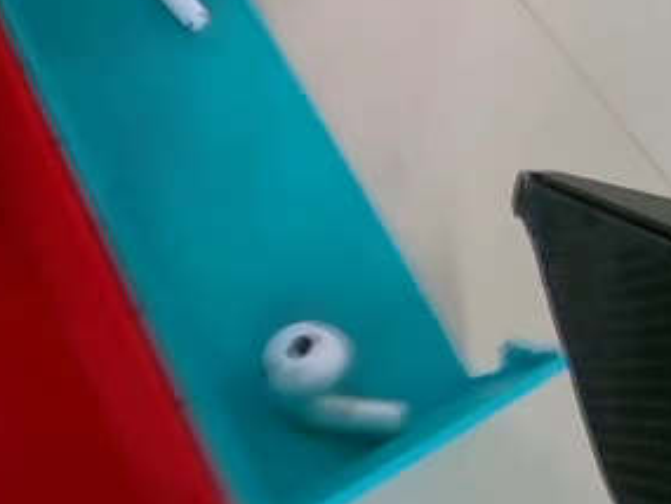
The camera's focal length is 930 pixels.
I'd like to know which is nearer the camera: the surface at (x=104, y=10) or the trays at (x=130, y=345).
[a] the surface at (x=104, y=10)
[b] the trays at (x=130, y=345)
[b] the trays at (x=130, y=345)

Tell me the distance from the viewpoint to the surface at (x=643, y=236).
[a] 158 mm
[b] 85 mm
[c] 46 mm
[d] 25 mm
[b] 85 mm

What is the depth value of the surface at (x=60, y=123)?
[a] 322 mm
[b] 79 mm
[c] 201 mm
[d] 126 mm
[c] 201 mm

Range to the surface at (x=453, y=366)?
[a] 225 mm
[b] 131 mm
[a] 225 mm

